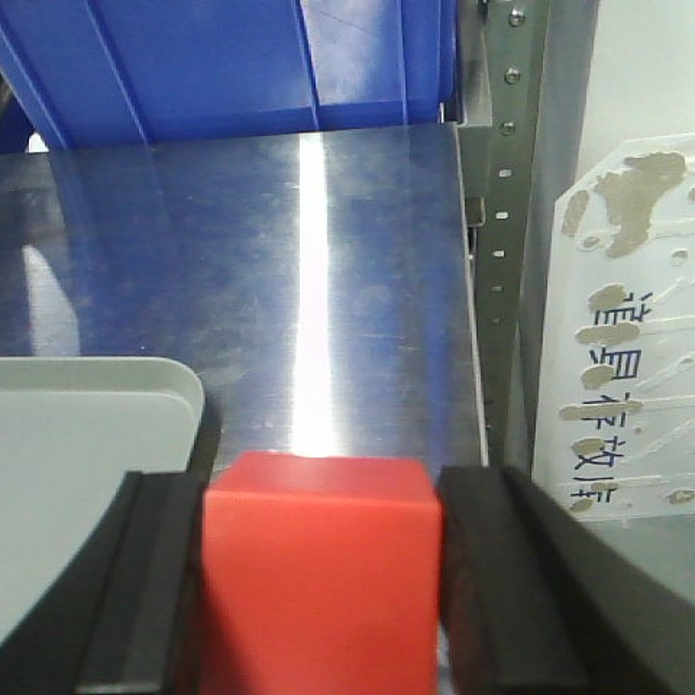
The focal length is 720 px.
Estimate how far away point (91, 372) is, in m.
0.36
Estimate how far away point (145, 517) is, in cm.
9.8
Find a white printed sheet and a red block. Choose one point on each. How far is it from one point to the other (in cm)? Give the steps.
White printed sheet: at (668, 320), depth ~ 86.0 cm
Red block: at (320, 579), depth ~ 9.9 cm
Gap in the image plane ~ 41.5 cm
Depth gap = 86.0 - 9.9 = 76.1 cm
Total distance = sqrt(gap in the image plane**2 + depth gap**2) = sqrt(41.5**2 + 76.1**2) = 86.7 cm
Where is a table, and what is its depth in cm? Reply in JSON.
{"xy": [293, 248], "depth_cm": 42.8}
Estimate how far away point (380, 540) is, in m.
0.10
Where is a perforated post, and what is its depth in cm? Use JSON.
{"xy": [508, 216], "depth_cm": 72.0}
